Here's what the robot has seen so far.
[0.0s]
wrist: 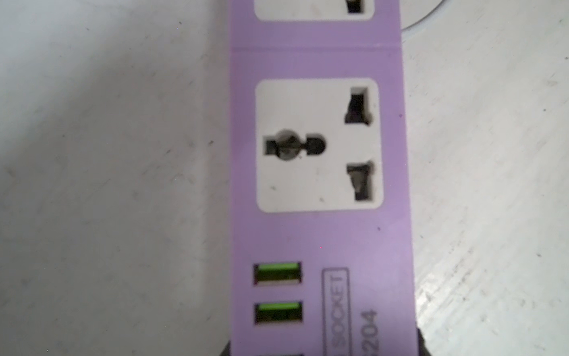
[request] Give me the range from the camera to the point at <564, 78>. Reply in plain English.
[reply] The range from the camera to the point at <564, 78> is 9.5 centimetres.
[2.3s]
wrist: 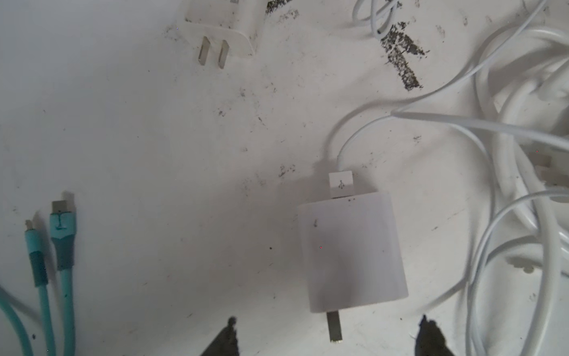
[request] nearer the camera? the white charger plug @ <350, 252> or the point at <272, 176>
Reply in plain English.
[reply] In this photo, of the white charger plug @ <350, 252> and the point at <272, 176>, the one closer to the camera is the white charger plug @ <350, 252>.
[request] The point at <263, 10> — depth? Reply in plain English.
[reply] The picture puts the point at <263, 10> at a depth of 19.0 centimetres.
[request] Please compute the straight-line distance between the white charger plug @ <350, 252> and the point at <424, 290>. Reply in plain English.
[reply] Going straight from the white charger plug @ <350, 252> to the point at <424, 290> covers 5.5 centimetres.
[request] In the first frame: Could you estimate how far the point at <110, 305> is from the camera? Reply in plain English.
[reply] The distance between the lens and the point at <110, 305> is 10.4 centimetres.
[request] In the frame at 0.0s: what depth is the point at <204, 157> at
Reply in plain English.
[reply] Looking through the camera, the point at <204, 157> is about 10.6 centimetres away.
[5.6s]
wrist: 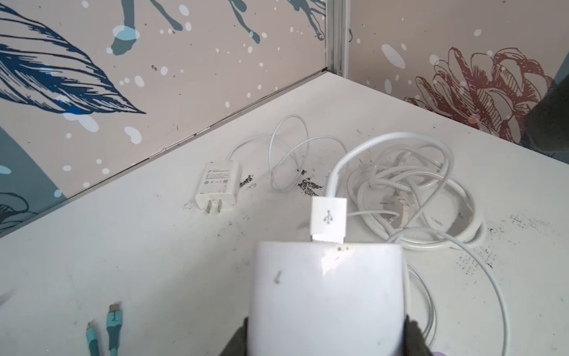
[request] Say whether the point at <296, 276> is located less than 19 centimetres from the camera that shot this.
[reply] yes
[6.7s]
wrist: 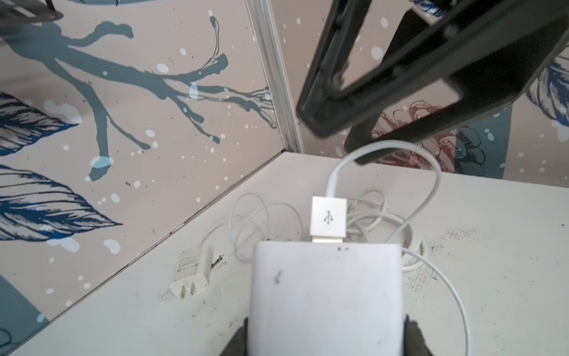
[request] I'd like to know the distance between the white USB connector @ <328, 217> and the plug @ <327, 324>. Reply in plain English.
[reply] Measured point to point, the white USB connector @ <328, 217> and the plug @ <327, 324> are 3.1 centimetres apart.
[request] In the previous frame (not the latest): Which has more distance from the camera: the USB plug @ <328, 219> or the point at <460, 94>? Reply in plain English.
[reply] When the point at <460, 94> and the USB plug @ <328, 219> are compared by camera distance, the farther is the point at <460, 94>.
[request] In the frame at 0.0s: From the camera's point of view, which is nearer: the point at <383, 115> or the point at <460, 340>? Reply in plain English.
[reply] When the point at <383, 115> and the point at <460, 340> are compared by distance to the camera, the closer is the point at <383, 115>.
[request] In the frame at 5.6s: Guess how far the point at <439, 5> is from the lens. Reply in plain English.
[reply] The depth of the point at <439, 5> is 43.8 centimetres.
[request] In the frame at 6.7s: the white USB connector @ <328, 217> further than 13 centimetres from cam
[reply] no
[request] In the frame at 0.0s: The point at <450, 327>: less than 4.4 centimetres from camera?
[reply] no
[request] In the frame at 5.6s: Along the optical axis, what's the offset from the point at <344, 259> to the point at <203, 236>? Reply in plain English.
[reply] Behind the point at <344, 259>, at a greater camera distance, sits the point at <203, 236>, by 25.1 centimetres.
